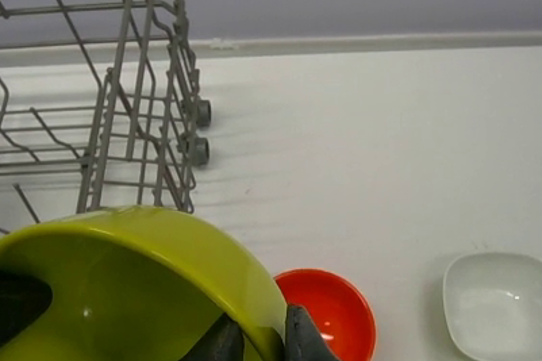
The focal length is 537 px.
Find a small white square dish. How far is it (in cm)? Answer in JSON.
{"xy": [504, 307], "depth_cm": 48.6}
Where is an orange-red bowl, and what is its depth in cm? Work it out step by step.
Pixel: (333, 314)
Endpoints: (300, 269), (373, 352)
Size in the image = √((373 - 300)² + (352 - 269)²) = 111 px
Real size ≈ 9.3 cm
Distance from the camera = focal length · real size / size in the image = 537 · 9.3 / 111 = 45.0 cm
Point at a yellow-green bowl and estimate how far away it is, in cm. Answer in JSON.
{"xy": [119, 314], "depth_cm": 21.1}
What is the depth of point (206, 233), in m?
0.164
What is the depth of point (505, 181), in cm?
55.4
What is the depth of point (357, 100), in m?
0.608
